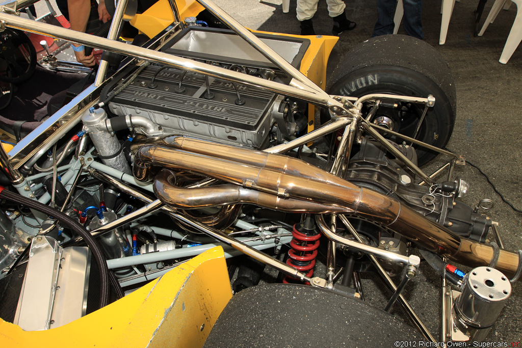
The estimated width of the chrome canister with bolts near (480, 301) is 8.9cm.
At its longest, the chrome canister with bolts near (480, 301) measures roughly 14.5cm.
